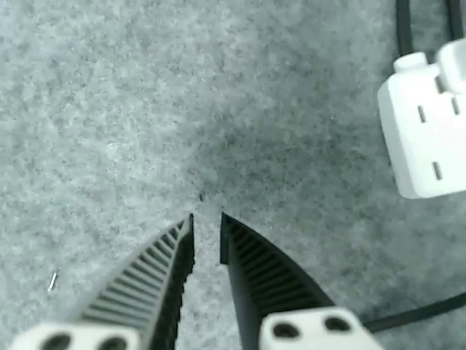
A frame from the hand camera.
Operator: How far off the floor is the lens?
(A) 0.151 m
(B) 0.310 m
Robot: A
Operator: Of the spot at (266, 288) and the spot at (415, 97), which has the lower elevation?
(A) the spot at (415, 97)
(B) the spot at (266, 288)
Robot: A
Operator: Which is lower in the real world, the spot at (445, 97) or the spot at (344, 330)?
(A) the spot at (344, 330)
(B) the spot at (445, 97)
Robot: B
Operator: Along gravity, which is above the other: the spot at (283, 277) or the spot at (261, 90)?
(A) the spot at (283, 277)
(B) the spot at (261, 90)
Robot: A
